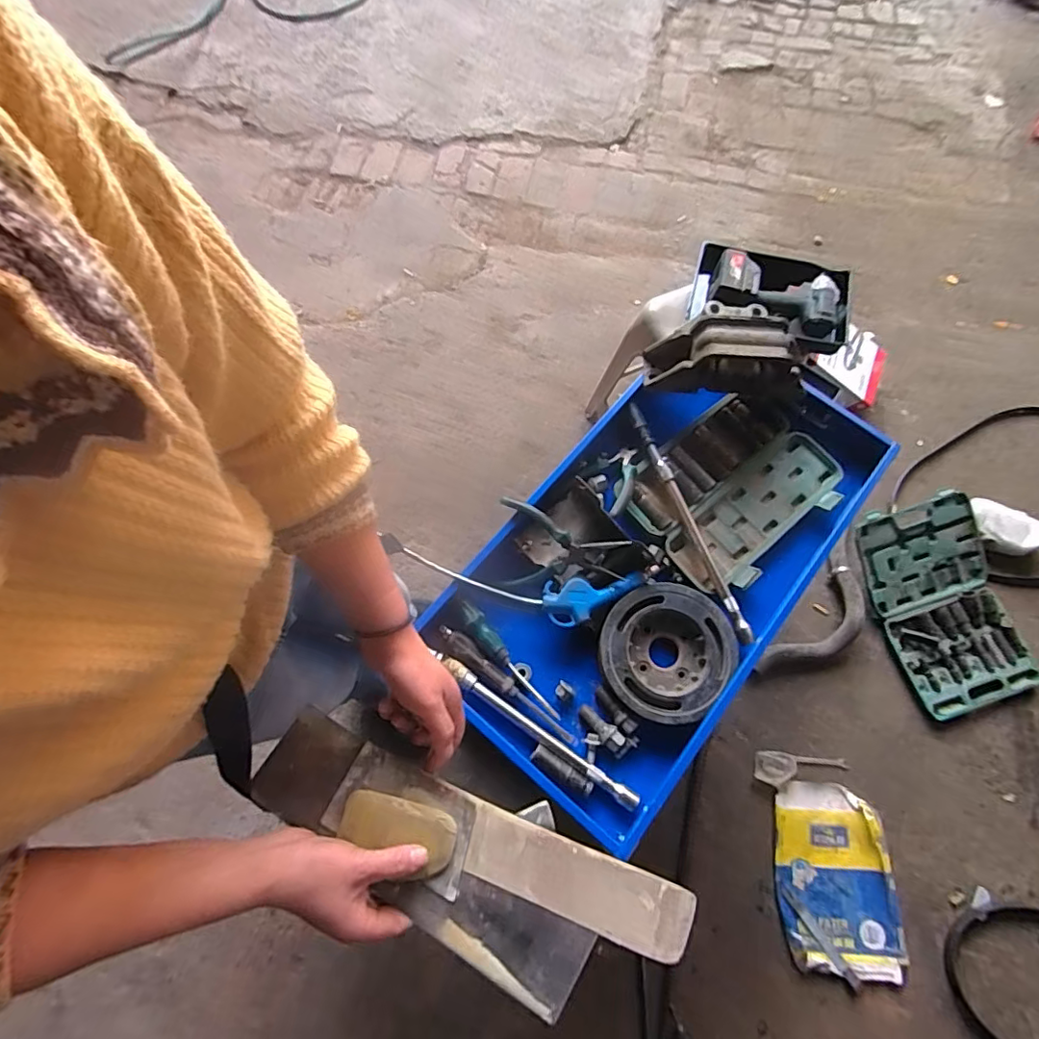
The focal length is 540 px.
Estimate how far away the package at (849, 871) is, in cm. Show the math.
Opposite edges: (815, 782), (853, 988)
Real size ≈ 45.6 cm
Size in the image = √((853 − 815)² + (988 − 782)²) = 209 px
Distance from the camera = focal length × real size / size in the image = 540 × 45.6 / 209 = 117.8 cm
